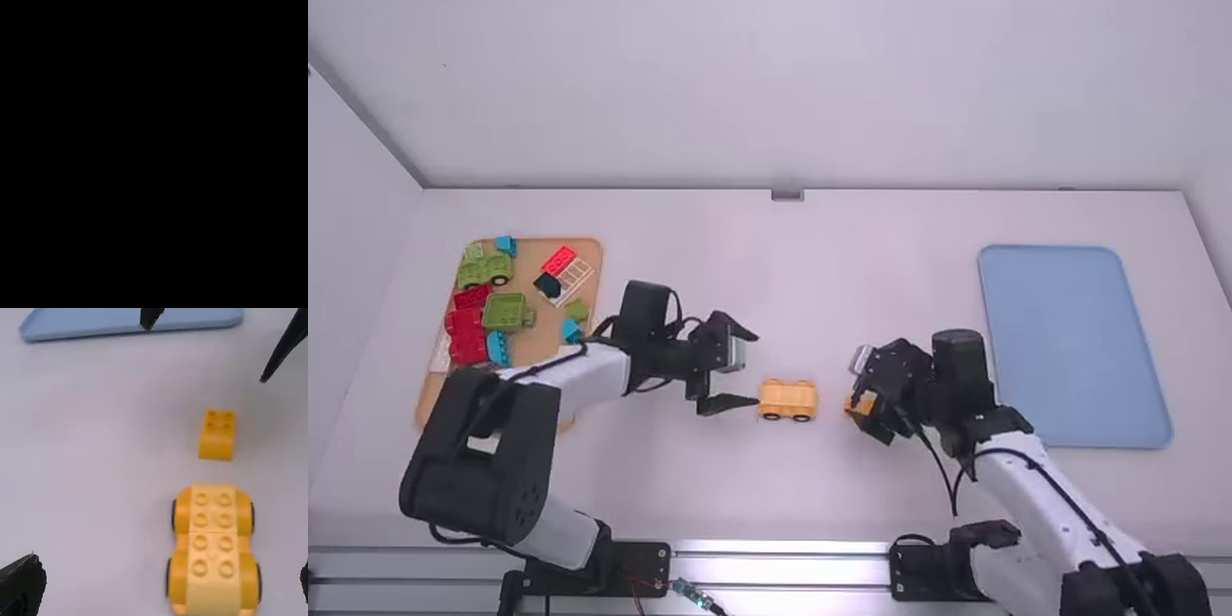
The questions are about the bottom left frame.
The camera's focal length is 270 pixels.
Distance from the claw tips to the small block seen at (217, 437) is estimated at 17.1 cm.
